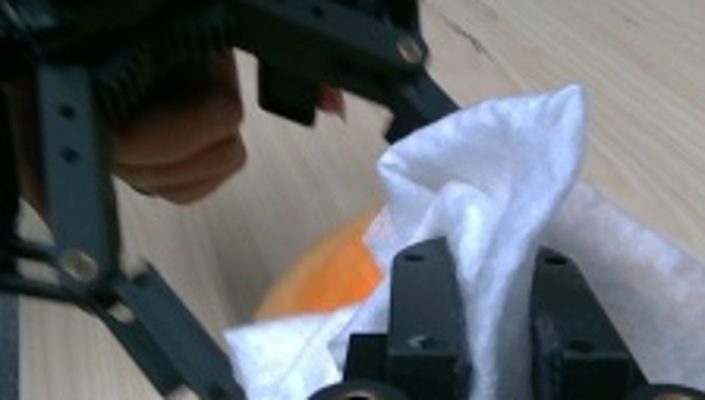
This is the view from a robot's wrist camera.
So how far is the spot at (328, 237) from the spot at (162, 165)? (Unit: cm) About 10.8 cm.
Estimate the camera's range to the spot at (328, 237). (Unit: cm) About 29.8 cm.
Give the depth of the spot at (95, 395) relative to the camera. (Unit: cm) About 26.0 cm.
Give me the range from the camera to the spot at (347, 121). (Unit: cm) About 36.3 cm.
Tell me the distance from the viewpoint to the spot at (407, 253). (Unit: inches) About 3.8 in.
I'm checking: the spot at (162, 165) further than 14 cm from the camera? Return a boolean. True
